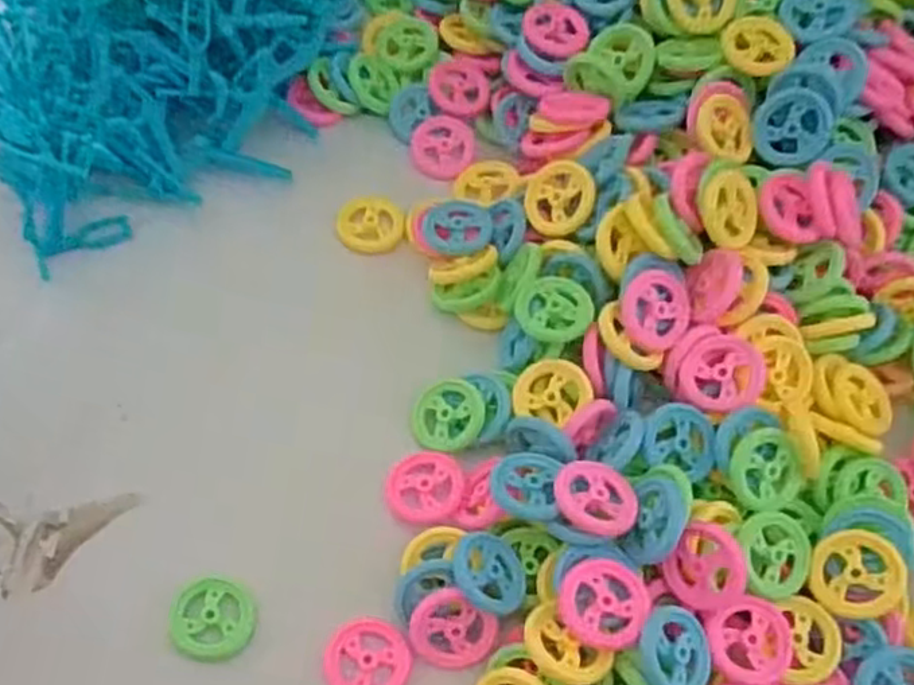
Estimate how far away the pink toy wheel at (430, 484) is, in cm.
32.1
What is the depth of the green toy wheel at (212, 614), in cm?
30.2
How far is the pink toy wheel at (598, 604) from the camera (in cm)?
27.9
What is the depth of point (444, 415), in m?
0.328
